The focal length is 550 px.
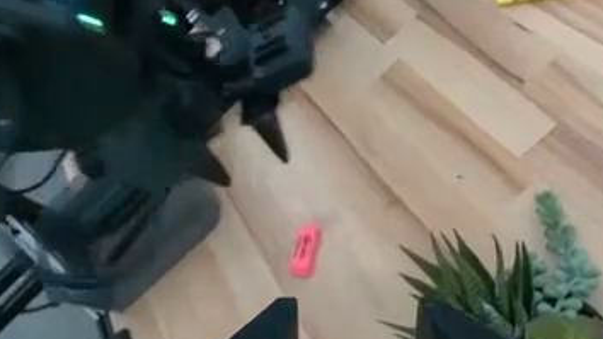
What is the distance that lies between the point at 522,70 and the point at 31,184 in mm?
558

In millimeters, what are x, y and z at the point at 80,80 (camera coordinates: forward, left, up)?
(247, 96, 38)

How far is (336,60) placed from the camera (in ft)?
2.044

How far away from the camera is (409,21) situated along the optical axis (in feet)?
1.944

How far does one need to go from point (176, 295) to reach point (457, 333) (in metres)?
0.534

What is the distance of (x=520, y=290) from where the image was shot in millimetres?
316

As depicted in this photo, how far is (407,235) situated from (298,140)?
0.584 ft

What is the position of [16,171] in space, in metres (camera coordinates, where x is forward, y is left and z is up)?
(0.666, 0.340, -0.003)

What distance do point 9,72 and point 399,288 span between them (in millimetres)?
328

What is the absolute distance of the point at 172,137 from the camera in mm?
298

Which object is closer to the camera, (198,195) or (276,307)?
(276,307)

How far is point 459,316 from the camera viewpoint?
9.5cm

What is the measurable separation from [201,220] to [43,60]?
0.374m

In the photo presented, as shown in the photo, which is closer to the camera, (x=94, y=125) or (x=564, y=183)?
(x=94, y=125)

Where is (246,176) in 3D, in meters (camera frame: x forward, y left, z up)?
(0.613, 0.061, -0.009)

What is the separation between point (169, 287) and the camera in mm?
594

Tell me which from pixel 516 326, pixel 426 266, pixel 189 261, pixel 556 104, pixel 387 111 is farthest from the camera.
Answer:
pixel 189 261

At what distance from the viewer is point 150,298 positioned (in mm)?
601

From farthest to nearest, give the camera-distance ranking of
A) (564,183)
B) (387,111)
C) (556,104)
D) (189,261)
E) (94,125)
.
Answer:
(189,261) → (387,111) → (556,104) → (564,183) → (94,125)

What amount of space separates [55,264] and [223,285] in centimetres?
20.5

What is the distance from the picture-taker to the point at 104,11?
0.844 feet

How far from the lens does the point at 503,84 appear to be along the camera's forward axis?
0.495 metres
